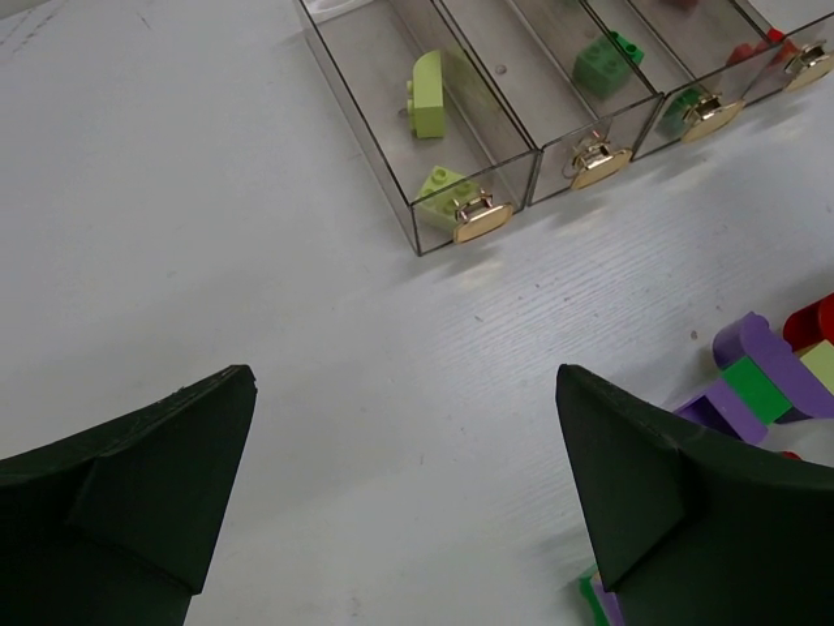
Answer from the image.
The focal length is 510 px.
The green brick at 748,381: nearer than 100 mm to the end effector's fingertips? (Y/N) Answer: N
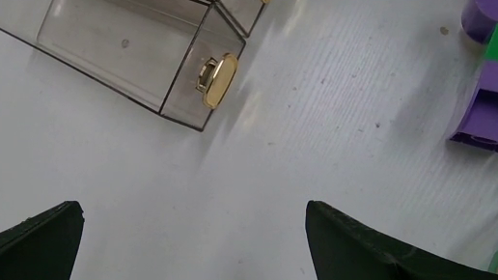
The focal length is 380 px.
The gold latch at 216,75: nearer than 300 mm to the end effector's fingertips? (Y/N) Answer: Y
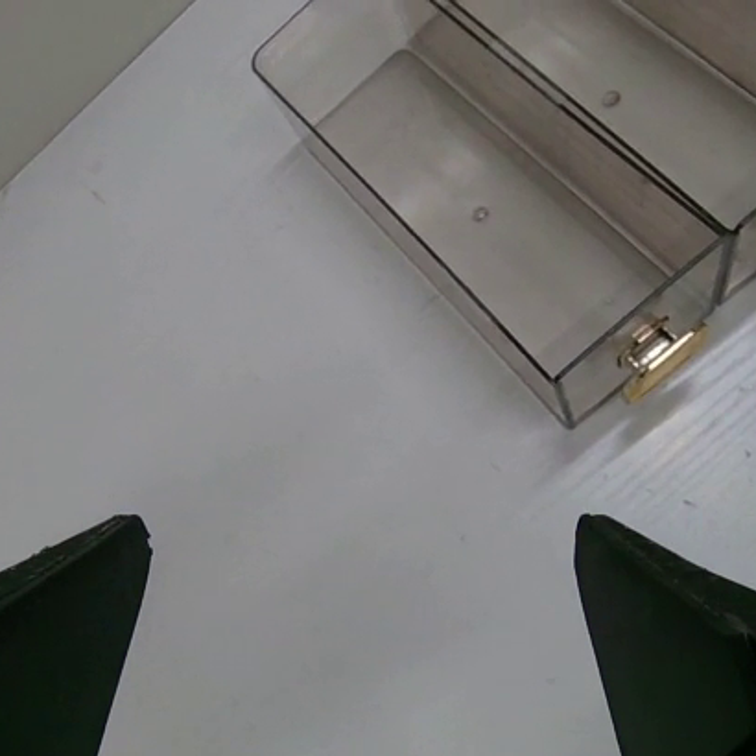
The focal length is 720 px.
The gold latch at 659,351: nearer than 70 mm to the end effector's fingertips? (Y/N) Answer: N
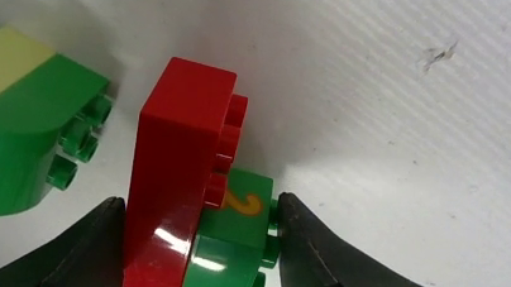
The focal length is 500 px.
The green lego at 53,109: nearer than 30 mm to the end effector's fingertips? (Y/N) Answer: N
